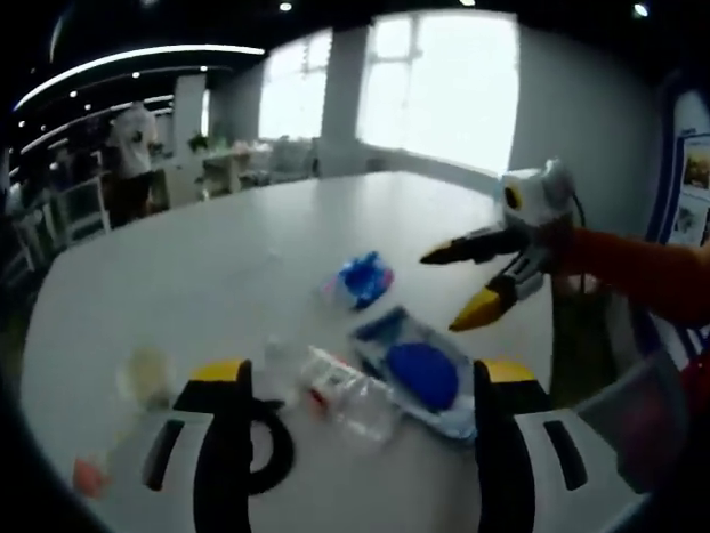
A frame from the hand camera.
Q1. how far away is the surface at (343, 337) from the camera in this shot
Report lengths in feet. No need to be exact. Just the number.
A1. 1

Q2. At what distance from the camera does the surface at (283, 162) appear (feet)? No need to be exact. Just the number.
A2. 8

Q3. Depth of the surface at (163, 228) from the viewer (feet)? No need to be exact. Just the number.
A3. 2

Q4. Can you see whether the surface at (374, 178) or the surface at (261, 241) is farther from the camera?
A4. surface at (374, 178)

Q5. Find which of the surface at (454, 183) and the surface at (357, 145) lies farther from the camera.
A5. surface at (454, 183)

